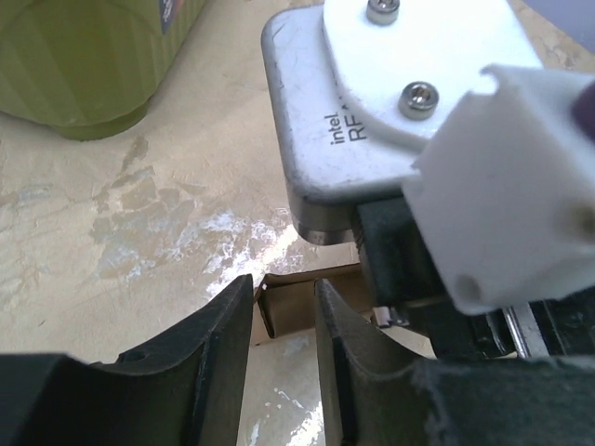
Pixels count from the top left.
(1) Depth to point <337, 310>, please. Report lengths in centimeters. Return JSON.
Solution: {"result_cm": 10.4}
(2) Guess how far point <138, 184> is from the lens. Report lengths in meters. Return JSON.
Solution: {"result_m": 0.271}
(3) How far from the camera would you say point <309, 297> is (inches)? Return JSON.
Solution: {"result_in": 7.1}
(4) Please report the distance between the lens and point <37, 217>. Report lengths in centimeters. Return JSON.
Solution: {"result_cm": 24.5}
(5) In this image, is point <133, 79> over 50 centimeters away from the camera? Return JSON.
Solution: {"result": false}
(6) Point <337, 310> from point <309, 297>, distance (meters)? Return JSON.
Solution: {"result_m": 0.076}
